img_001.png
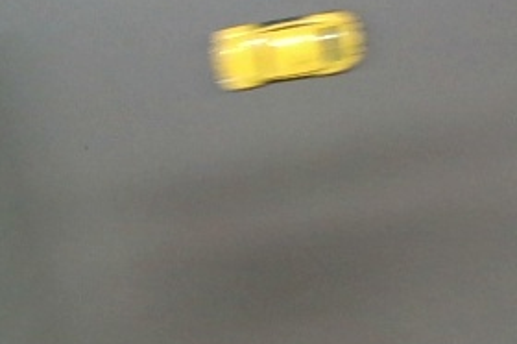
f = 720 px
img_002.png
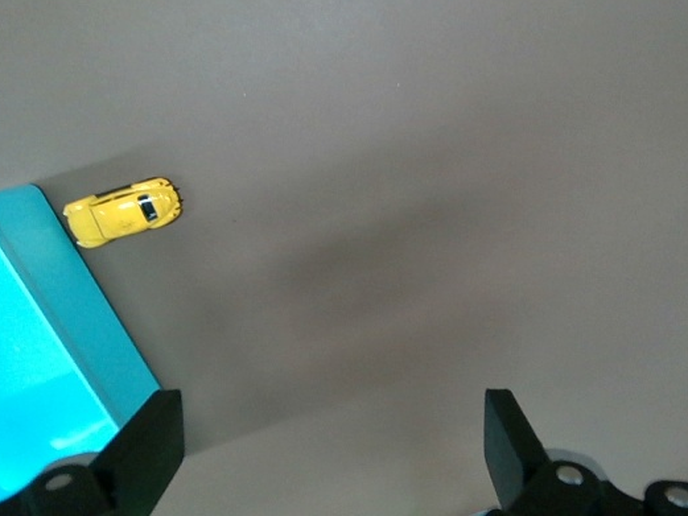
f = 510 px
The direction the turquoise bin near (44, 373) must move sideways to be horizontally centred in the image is right.
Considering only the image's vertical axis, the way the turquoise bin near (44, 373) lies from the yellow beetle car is down.
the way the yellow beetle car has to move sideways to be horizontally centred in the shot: right.
